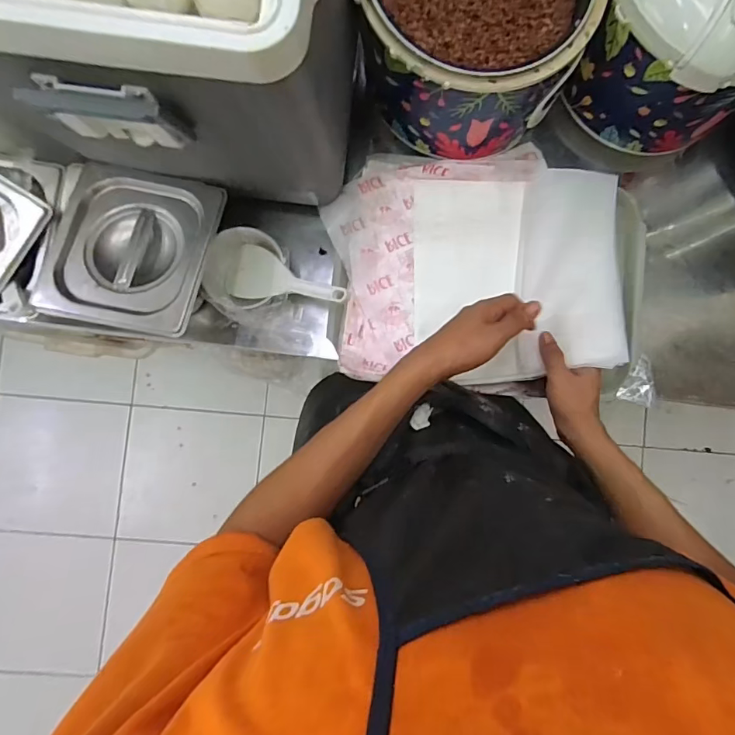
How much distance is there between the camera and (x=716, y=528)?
4.729 feet

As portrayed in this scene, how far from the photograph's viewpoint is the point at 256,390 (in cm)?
155.0

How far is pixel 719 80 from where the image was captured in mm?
412

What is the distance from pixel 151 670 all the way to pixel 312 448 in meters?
0.20

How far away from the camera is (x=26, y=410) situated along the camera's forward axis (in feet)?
5.38

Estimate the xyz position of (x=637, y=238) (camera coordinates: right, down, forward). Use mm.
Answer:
(364, -174, 580)

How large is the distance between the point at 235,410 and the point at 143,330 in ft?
3.47

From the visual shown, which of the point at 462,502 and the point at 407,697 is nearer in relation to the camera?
the point at 407,697

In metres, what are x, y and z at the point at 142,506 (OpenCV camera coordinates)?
(-0.699, 0.430, 1.620)

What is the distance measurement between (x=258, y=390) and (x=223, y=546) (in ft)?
3.92

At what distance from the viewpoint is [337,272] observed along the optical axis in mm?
622

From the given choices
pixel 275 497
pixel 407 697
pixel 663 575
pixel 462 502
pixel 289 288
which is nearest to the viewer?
pixel 407 697

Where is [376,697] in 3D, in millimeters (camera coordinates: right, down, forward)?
(5, 121, 184)

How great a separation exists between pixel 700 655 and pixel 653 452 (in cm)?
162.0

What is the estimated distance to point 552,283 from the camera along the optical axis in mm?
573

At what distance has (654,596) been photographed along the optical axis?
0.20 meters

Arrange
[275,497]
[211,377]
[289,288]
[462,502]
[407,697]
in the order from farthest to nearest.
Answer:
[211,377], [289,288], [275,497], [462,502], [407,697]

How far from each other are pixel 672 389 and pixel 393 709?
1.995 ft

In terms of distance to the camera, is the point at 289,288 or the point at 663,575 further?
the point at 289,288

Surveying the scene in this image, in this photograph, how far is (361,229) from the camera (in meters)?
0.62

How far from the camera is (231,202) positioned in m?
0.62

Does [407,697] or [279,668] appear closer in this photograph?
[407,697]

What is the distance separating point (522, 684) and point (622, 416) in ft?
4.76
